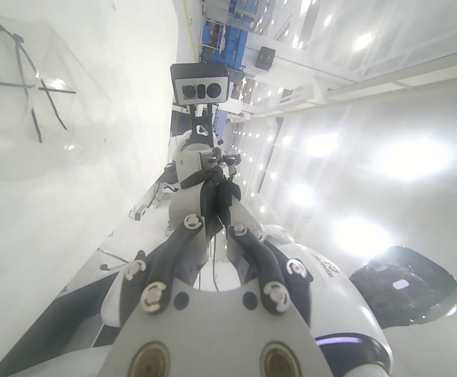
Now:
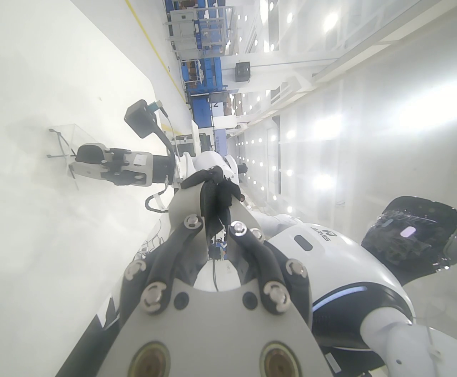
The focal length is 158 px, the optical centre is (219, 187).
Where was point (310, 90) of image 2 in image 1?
[320, 103]
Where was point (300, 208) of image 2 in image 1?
[272, 211]
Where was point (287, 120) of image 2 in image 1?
[288, 125]
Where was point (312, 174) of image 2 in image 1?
[293, 184]
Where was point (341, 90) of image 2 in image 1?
[347, 115]
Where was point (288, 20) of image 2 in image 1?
[325, 23]
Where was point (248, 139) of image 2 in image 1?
[246, 130]
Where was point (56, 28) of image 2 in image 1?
out of view
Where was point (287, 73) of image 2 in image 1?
[306, 78]
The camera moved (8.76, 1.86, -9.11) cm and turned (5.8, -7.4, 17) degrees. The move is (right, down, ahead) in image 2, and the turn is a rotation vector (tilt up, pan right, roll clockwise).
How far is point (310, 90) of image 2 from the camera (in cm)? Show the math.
Match in image 1: (320, 103)
Lens distortion: small
Corrected for the turn = (320, 103) rotated by (-5.8, 7.4, -17) degrees = (315, 88)
Disparity in x = 315 - 310 = 5 px, too small to triangulate
Depth by eye ≈ 426.7 cm
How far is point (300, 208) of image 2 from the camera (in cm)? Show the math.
Match in image 1: (272, 211)
Lens distortion: small
Corrected for the turn = (272, 211) rotated by (-5.8, 7.4, -17) degrees = (304, 208)
Disparity in x = 304 - 300 = 4 px, too small to triangulate
Depth by eye ≈ 529.8 cm
